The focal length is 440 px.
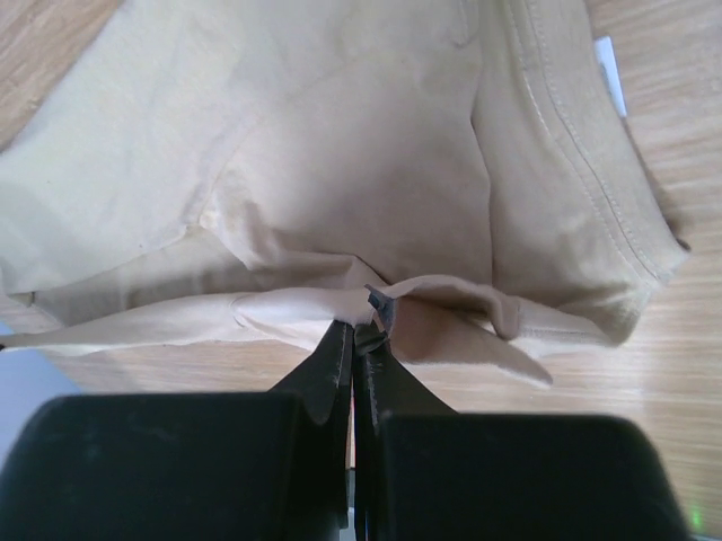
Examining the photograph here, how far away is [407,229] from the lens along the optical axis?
24.2 cm

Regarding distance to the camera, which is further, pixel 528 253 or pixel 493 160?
pixel 528 253

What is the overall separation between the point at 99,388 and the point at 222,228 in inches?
22.51

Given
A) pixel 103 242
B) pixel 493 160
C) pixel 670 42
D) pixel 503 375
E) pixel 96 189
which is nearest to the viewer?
pixel 670 42

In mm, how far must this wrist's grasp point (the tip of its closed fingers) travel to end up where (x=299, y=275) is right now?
155

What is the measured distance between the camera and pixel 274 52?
202 millimetres

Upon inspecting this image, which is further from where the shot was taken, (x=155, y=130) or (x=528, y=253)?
(x=155, y=130)

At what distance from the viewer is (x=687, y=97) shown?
0.154m

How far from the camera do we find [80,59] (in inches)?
9.91

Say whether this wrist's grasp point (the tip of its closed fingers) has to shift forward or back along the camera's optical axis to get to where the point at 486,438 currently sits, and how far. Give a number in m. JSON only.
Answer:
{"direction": "back", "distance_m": 0.117}

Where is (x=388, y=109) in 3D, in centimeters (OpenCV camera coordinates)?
(1.2, -7.3, 20.0)

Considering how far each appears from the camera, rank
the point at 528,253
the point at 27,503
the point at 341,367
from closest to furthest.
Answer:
the point at 27,503, the point at 341,367, the point at 528,253

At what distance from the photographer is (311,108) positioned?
0.215m

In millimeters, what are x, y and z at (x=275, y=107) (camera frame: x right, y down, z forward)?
(-44, -82, 222)

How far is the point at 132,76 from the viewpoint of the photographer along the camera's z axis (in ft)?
0.802

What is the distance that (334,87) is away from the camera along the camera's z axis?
203 mm

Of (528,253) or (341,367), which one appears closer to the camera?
(341,367)

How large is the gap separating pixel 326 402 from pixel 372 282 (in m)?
0.195

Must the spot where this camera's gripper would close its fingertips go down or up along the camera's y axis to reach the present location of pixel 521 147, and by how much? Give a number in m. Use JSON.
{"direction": "up", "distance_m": 0.071}

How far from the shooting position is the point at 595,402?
0.278m

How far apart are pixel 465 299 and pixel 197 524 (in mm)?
183

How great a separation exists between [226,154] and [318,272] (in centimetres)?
9.1

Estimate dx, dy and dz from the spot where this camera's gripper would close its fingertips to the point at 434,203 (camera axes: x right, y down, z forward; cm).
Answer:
(3.9, -5.2, 7.5)

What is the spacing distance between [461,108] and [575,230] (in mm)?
77

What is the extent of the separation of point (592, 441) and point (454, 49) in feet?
0.567

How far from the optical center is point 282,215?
27.2cm

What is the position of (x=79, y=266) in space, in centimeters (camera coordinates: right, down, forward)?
(-28.0, -0.3, 43.3)
